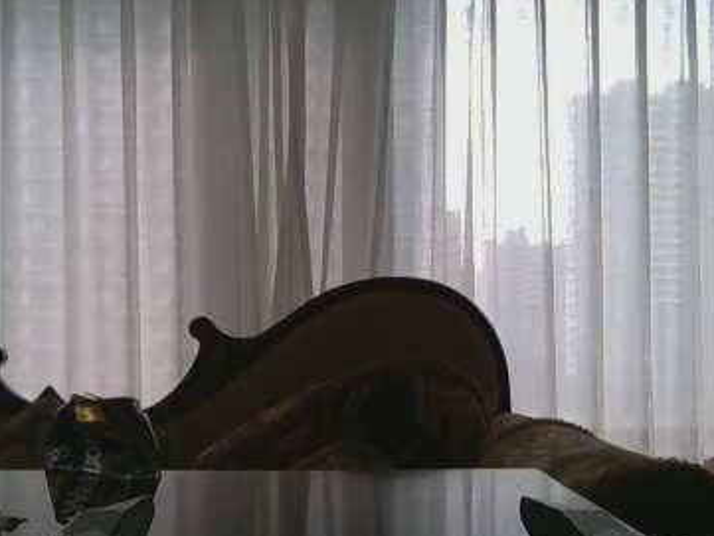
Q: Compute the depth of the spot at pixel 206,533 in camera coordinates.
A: Close to 0.528 m.
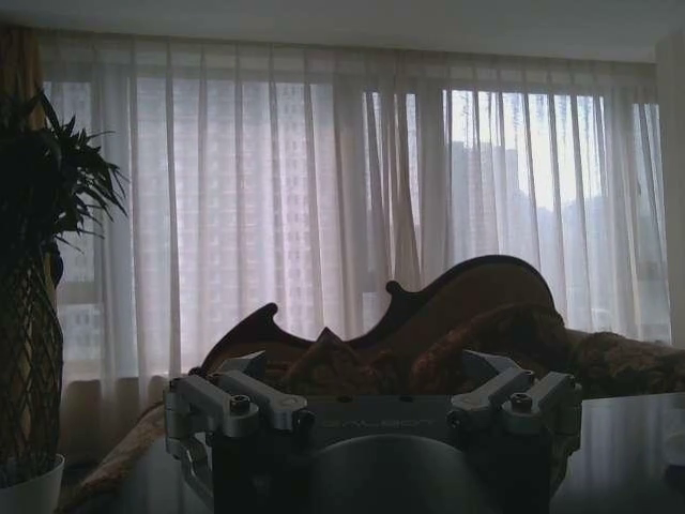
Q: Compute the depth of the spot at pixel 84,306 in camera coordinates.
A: Close to 2.299 m.
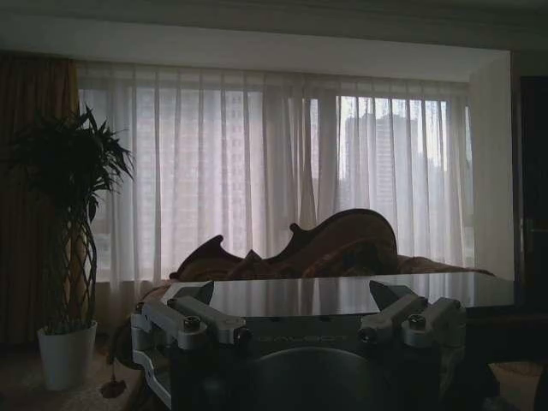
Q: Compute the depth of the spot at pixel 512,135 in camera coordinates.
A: Close to 2.428 m.
